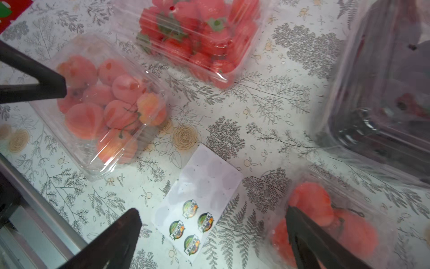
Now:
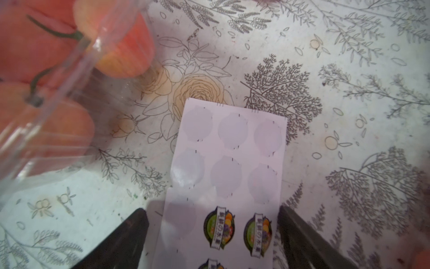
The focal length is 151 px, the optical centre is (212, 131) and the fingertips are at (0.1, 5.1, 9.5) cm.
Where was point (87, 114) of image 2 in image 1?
[136, 141]
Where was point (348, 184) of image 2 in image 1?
[253, 184]
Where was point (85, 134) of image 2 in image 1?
[134, 149]
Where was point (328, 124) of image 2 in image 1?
[247, 153]
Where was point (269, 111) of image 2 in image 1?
[218, 144]
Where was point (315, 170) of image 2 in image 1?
[237, 176]
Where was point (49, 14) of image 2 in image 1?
[128, 102]
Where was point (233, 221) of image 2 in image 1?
[196, 209]
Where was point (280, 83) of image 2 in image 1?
[225, 131]
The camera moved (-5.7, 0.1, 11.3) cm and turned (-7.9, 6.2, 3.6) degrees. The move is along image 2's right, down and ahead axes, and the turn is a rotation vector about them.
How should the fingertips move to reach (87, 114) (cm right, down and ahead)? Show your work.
Same point in image 1: (136, 141)
Lens distortion: small, but non-square pixels can throw off triangulation
Estimated depth ≈ 9.1 cm
Right of the camera = (x - centre x) * depth / focal length = (87 - 212) * 9.1 / 151 = -7.5 cm
Down from the camera = (y - centre y) * depth / focal length = (114 - 131) * 9.1 / 151 = -1.0 cm
From the fingertips = (right, down, depth) - fingertips = (-7.5, -1.0, 9.1) - (0.1, 5.1, 9.5) = (-7.6, -6.1, -0.4) cm
Is that point where the fingertips would close? no
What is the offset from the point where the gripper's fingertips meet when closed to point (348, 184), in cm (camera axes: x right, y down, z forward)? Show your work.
Same point in image 1: (253, 184)
Lens distortion: small
Without the rotation = (253, 184) rotated by (7.9, -6.2, -3.6) degrees = (237, 159)
Parallax in x = 237 - 348 = -111 px
Pixels from centre = 237 - 212 = 25 px
Depth = (focal length * move right - pixels from centre * move ahead) / parallax = (151 * (-5.7) - 25 * 11.3) / (-111) = (-860.7 - 282.5) / (-111) = -1143.2 / (-111) = 10.3 cm
Right of the camera ≈ 9.3 cm
Down from the camera ≈ 3.4 cm
From the fingertips = (right, down, depth) - fingertips = (9.3, 3.4, 10.3) - (0.1, 5.1, 9.5) = (9.2, -1.7, 0.8) cm
Is that point where the fingertips would close? no
